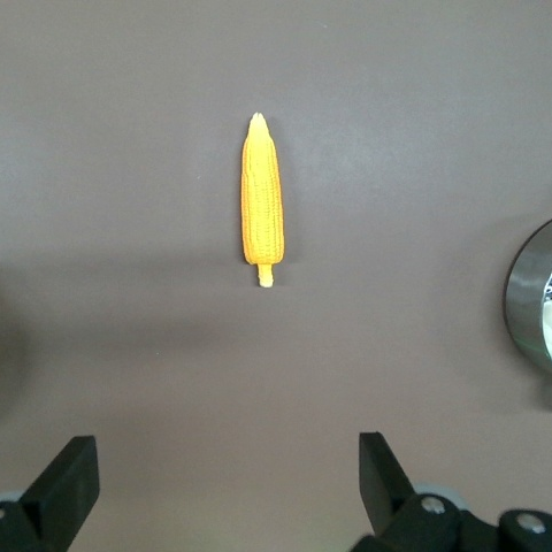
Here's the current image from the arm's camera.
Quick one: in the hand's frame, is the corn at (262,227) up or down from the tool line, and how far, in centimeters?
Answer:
8 cm up.
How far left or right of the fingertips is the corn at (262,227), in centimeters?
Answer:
2 cm right.
